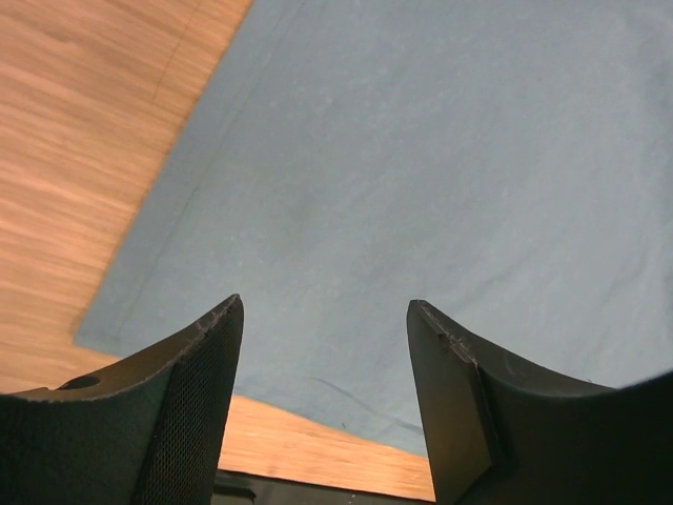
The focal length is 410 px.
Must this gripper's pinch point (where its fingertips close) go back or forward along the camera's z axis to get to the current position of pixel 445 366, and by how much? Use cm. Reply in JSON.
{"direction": "back", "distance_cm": 4.8}

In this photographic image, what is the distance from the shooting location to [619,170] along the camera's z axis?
1.089ft

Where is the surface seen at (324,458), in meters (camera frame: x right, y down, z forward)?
(-0.011, 0.166, 0.335)

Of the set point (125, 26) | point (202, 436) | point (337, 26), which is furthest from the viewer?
point (337, 26)

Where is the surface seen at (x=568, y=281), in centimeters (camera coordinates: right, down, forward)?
(19.7, 2.3, 34.9)

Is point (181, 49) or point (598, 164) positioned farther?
point (598, 164)

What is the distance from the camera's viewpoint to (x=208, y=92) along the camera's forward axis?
238 millimetres

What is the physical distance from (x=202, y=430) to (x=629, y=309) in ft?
1.349

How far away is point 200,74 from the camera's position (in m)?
0.235

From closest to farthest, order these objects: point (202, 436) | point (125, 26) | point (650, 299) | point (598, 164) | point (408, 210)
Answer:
point (202, 436) → point (125, 26) → point (408, 210) → point (598, 164) → point (650, 299)

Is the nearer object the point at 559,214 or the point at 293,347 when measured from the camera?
the point at 293,347

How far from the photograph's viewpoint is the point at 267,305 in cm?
28.5

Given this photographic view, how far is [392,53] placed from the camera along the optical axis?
259 millimetres

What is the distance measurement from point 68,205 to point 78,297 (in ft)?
0.186

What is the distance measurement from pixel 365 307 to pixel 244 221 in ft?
0.355

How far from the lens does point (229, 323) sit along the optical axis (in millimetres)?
127

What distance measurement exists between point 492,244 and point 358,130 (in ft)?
0.456

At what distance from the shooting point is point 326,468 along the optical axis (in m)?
0.338

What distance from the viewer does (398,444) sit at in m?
0.351

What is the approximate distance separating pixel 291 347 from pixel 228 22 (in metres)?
0.211

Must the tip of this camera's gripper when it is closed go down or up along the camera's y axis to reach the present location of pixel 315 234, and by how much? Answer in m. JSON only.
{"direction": "up", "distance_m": 0.032}

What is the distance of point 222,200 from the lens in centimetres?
25.7

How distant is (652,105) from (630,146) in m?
0.034

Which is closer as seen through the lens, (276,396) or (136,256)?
(136,256)

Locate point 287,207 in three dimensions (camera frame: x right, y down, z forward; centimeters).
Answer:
(-3.2, -3.1, 26.9)

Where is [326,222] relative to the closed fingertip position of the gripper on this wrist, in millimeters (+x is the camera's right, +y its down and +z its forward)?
(-4, -40, 130)

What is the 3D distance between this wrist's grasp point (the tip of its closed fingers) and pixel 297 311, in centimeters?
14.6
